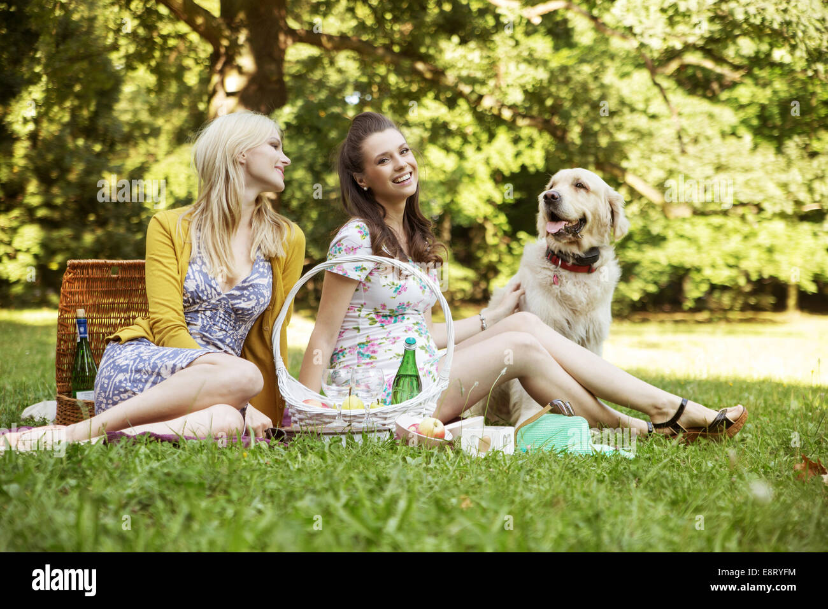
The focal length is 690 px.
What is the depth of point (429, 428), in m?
2.555
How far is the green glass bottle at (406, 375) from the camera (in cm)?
287.5
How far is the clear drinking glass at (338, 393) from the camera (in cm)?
297.1
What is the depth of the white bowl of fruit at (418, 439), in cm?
255.7
